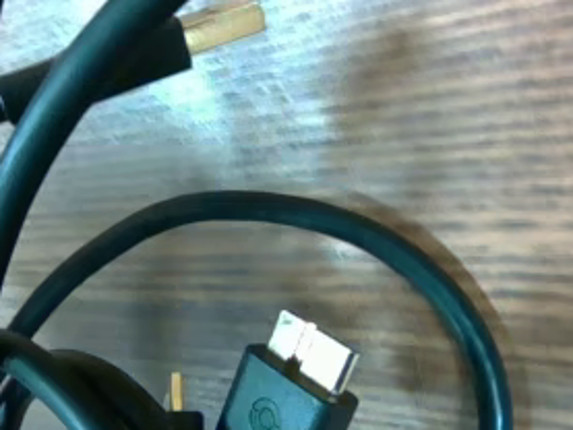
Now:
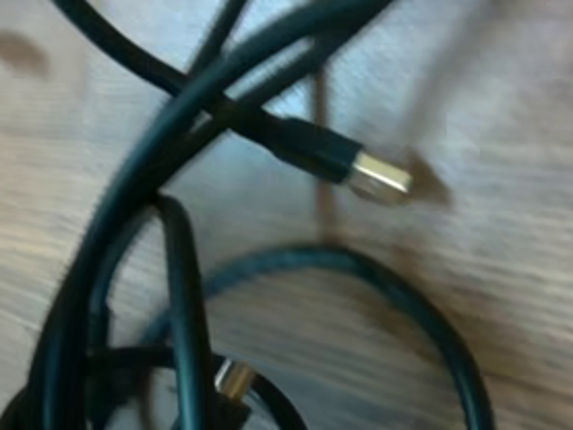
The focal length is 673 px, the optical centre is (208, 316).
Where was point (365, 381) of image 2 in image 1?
[233, 285]
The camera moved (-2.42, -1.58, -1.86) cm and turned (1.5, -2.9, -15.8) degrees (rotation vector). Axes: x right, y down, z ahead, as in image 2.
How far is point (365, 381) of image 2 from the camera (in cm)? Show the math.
In image 1: (233, 285)
Lens distortion: small
With the camera's turn undone = (233, 285) rotated by (-1.5, 2.9, 15.8) degrees = (272, 315)
Shift in x = 272 − 365 = -93 px
Pixels from centre = 272 − 208 = 64 px
Depth = (focal length × move right − pixels from centre × move ahead) ÷ shift = (673 × (-2.42) − 64 × (-1.86)) ÷ (-93) = (-1628.66 − (-119.04)) ÷ (-93) = -1509.62 ÷ (-93) = 16.2 cm
